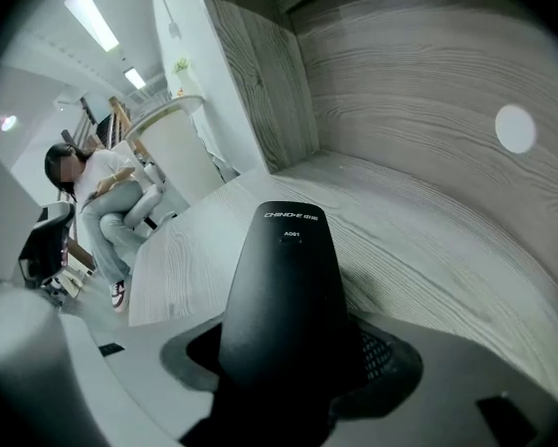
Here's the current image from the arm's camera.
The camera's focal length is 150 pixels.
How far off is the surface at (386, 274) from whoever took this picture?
10.5 cm
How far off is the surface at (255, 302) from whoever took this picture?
7.7 cm
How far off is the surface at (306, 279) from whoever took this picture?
8.3 cm
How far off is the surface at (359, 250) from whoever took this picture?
12.9 cm
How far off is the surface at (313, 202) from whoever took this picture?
19.3 cm
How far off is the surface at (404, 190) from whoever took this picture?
16.1 cm
